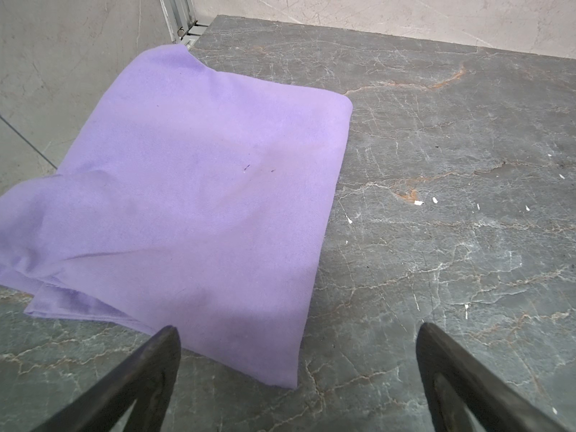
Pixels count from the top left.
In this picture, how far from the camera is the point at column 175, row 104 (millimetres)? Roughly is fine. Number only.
196
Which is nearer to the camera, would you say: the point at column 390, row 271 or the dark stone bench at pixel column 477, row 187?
point at column 390, row 271
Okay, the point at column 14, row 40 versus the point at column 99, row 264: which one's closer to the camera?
point at column 99, row 264
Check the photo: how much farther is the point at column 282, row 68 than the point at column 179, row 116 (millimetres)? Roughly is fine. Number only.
90
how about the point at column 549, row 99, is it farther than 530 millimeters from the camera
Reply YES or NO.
NO
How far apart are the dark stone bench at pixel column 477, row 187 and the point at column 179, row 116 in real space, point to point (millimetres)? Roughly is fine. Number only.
248
